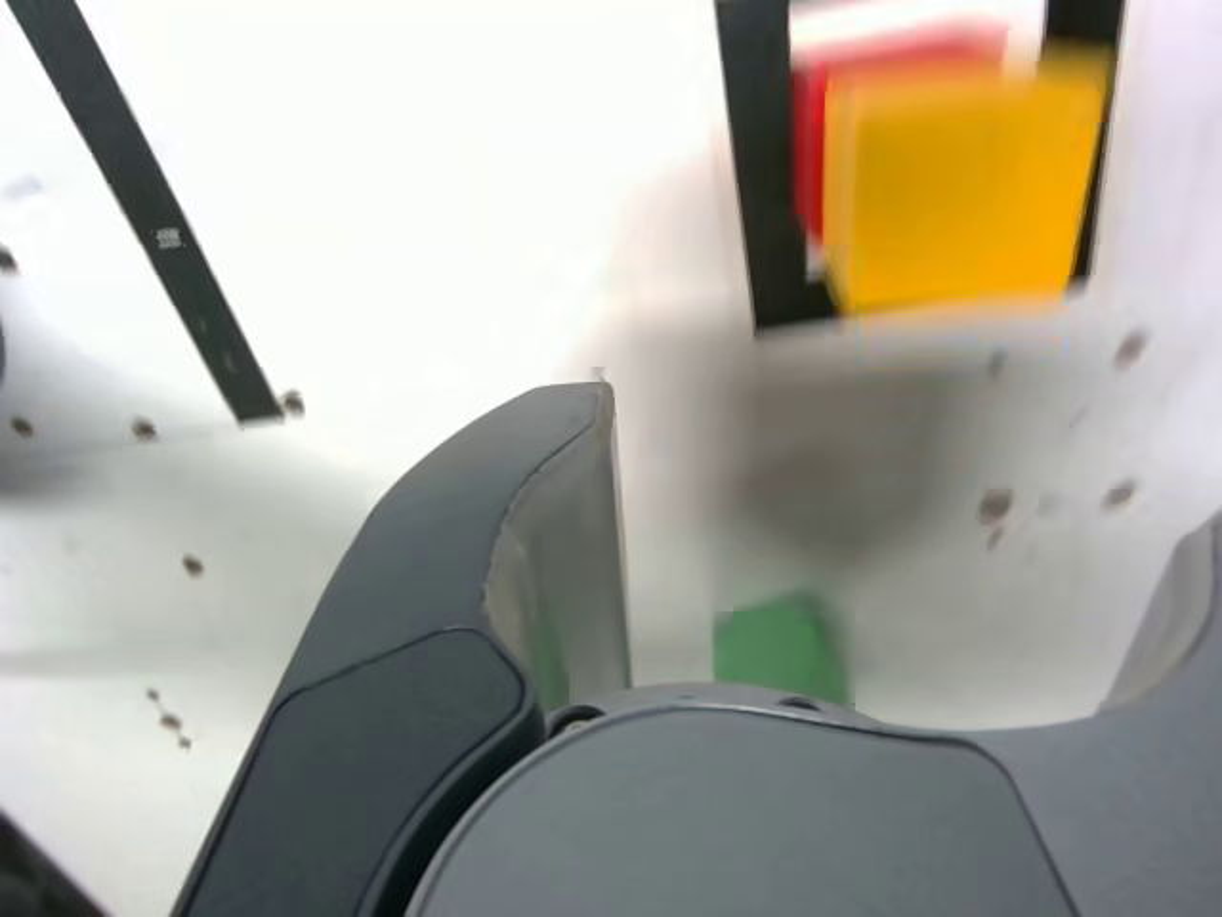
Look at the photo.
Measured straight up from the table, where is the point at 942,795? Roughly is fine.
189 millimetres

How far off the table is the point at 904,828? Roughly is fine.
192 millimetres

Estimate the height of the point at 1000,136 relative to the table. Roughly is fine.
79 millimetres

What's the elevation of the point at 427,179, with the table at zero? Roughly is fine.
0 millimetres

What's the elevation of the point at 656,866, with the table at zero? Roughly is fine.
195 millimetres

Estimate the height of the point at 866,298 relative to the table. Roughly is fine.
79 millimetres

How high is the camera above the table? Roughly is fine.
224 millimetres

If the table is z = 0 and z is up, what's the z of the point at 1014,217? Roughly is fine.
80 millimetres

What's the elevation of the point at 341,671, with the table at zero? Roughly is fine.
176 millimetres

